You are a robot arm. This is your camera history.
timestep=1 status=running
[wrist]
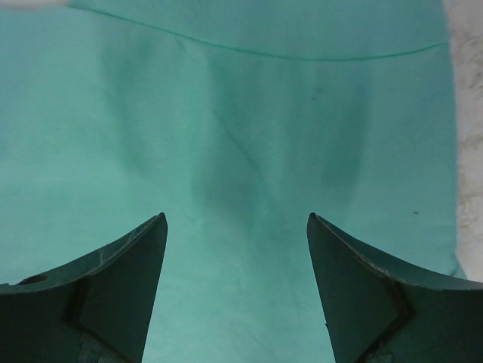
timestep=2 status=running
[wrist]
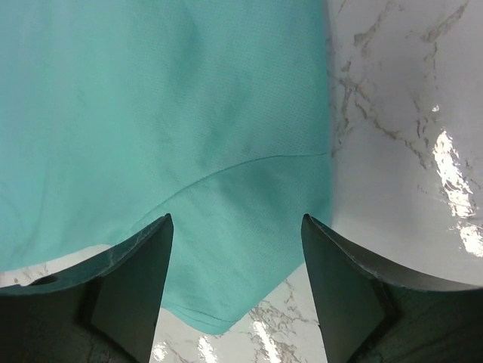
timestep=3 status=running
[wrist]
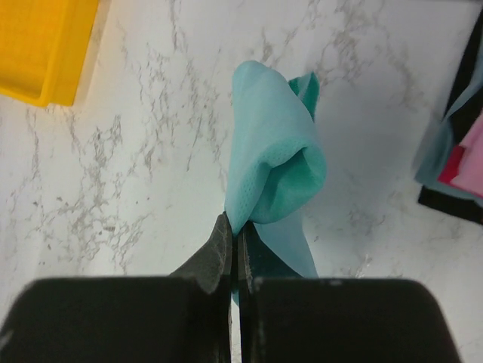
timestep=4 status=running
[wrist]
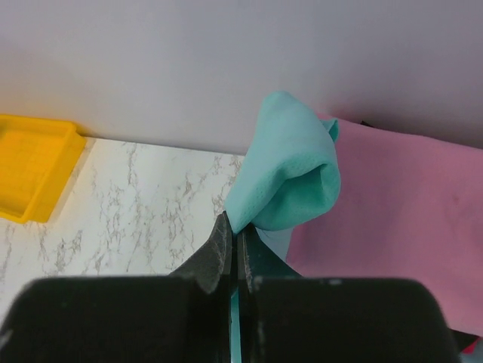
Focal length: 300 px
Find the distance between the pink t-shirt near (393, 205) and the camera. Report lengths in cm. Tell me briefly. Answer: Approximately 32.0 centimeters.
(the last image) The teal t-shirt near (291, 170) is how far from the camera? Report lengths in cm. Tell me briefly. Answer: That's 11.9 centimeters.
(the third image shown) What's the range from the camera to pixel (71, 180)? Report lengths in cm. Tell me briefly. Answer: Estimated at 51.8 centimeters.
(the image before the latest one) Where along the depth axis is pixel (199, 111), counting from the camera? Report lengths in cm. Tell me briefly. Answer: About 43.1 centimeters from the camera.
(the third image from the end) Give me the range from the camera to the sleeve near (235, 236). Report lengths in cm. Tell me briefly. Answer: Estimated at 19.3 centimeters.
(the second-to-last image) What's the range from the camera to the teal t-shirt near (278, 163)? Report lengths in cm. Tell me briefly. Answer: It's 12.2 centimeters away.
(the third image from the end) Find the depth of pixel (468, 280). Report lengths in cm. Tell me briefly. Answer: Looks like 14.0 centimeters.
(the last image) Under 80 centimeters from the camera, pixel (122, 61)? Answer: Yes.
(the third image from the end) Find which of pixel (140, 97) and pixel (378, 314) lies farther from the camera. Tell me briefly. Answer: Pixel (140, 97) lies farther out.
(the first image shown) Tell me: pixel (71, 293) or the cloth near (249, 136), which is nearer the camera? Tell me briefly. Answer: That's pixel (71, 293).
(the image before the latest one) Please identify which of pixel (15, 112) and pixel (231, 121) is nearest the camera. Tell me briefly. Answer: Pixel (231, 121).
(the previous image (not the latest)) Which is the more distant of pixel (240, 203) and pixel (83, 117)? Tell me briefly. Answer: That would be pixel (83, 117).
